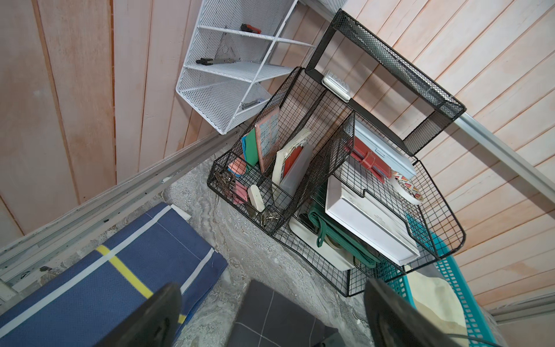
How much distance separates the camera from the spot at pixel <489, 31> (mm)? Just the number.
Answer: 426
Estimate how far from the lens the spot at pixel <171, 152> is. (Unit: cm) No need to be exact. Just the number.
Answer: 50
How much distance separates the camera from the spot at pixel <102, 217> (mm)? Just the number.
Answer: 326
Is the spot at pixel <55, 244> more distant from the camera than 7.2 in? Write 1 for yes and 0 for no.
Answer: 1
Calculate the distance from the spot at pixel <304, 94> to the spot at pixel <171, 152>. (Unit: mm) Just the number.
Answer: 411
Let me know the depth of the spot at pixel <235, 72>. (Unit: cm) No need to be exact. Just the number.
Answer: 34
